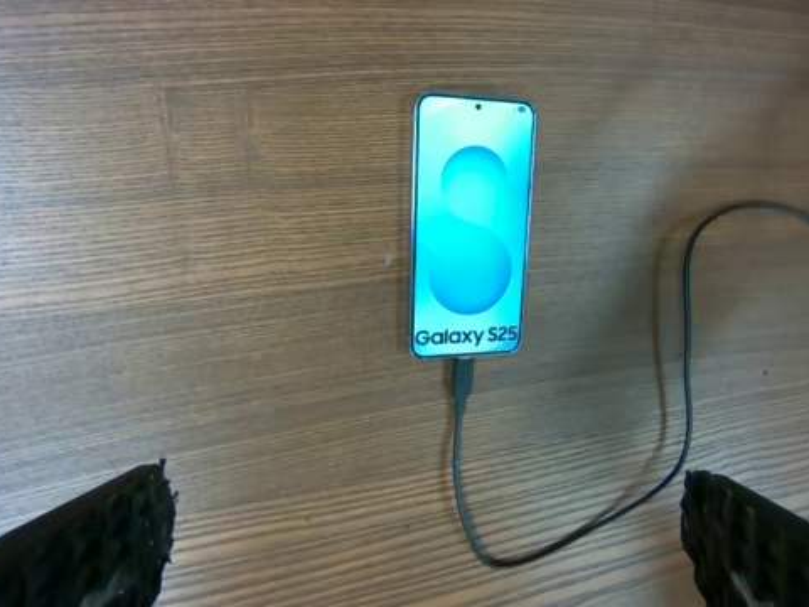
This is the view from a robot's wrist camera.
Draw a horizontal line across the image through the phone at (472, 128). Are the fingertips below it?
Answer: yes
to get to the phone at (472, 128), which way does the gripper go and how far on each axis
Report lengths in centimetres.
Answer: 1.9 centimetres to the right, 2.7 centimetres up, 23.9 centimetres forward
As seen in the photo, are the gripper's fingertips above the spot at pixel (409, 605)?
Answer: yes
